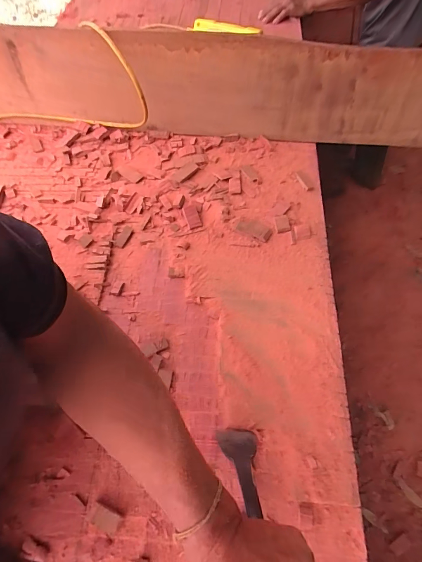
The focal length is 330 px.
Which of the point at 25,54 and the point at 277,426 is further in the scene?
the point at 25,54

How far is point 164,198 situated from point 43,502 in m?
0.516

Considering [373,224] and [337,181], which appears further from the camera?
[337,181]

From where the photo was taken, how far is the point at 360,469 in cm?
127.9

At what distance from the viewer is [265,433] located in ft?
1.458

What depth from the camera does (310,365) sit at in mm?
491

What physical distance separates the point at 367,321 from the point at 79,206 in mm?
1420

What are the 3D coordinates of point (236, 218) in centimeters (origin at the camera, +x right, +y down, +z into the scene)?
(4.8, -12.0, 63.0)

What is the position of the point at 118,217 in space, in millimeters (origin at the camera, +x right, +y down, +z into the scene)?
(-178, -122, 637)

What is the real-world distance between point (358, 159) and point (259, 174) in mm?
1516

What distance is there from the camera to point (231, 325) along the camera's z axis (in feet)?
1.723

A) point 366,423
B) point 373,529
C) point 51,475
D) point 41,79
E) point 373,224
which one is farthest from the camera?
point 373,224

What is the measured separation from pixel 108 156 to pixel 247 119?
31.9 centimetres

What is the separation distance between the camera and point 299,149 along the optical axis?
29.28 inches

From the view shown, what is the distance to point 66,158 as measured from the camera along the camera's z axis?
0.718 meters

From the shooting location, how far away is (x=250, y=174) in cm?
70.1

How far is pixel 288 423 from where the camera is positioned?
451mm

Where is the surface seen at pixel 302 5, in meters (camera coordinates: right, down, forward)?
(0.300, -0.898, 1.078)

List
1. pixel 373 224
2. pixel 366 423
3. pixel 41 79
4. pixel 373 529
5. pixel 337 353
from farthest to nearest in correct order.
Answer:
pixel 373 224
pixel 366 423
pixel 373 529
pixel 41 79
pixel 337 353

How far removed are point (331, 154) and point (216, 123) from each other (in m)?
1.455

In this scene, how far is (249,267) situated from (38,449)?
1.350 feet

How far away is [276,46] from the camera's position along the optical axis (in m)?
0.596
